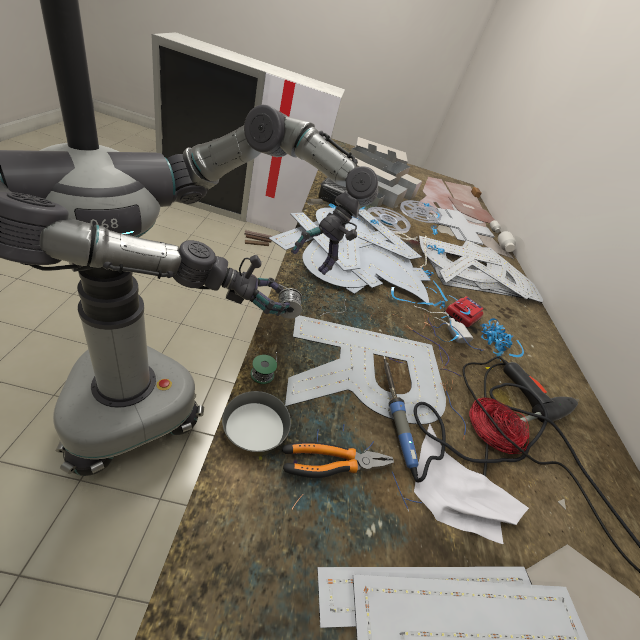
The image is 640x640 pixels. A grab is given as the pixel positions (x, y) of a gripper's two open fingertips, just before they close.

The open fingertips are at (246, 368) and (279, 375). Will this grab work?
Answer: Yes

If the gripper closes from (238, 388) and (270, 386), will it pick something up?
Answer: No

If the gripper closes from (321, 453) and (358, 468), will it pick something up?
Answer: No

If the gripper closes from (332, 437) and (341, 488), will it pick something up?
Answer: Yes

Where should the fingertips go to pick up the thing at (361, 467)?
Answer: [[336, 442], [343, 480]]

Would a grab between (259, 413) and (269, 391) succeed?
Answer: Yes

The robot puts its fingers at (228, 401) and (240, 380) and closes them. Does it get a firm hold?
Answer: No

